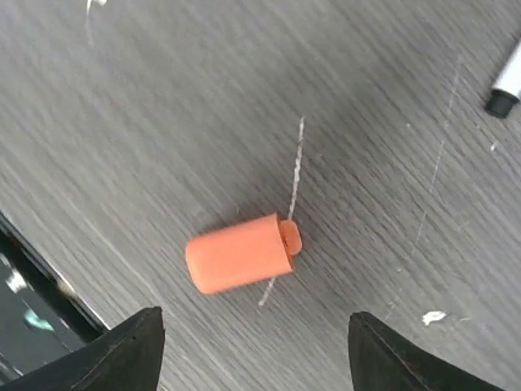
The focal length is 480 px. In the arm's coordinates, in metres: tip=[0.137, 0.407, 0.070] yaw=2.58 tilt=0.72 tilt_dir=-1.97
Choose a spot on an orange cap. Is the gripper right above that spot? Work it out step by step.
Orange cap: at (241, 255)
Going straight down, the gripper lands at: (274, 281)
Offset right in the image ≈ -0.010 m
Offset up in the image ≈ 0.015 m
Image right, in the arm's axes = (cos(yaw), sin(yaw)) = (cos(2.58), sin(2.58)) = (-0.846, 0.533)
Image up, in the arm's axes = (-sin(yaw), cos(yaw)) = (-0.533, -0.846)
Move = offset right · image right + offset up · image up = -0.010 · (-0.846, 0.533) + 0.015 · (-0.533, -0.846) = (0.000, -0.018) m
Goal = tip + move = (0.137, 0.407) + (0.000, -0.018) = (0.137, 0.389) m
Distance to move = √(0.000² + (-0.018)²) = 0.018 m
Lined up (within 0.02 m)? 0.018 < 0.02, so yes
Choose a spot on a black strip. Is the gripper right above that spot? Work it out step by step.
Black strip: at (3, 224)
Going straight down, the gripper lands at: (274, 281)
Offset right in the image ≈ -0.124 m
Offset up in the image ≈ 0.024 m
Image right, in the arm's axes = (cos(yaw), sin(yaw)) = (cos(2.58), sin(2.58)) = (-0.846, 0.533)
Image up, in the arm's axes = (-sin(yaw), cos(yaw)) = (-0.533, -0.846)
Move = offset right · image right + offset up · image up = -0.124 · (-0.846, 0.533) + 0.024 · (-0.533, -0.846) = (0.092, -0.086) m
Goal = tip + move = (0.137, 0.407) + (0.092, -0.086) = (0.229, 0.321) m
Distance to move = √(0.092² + (-0.086)²) = 0.126 m
Lined up (within 0.02 m)? 0.126 ≥ 0.02, so no
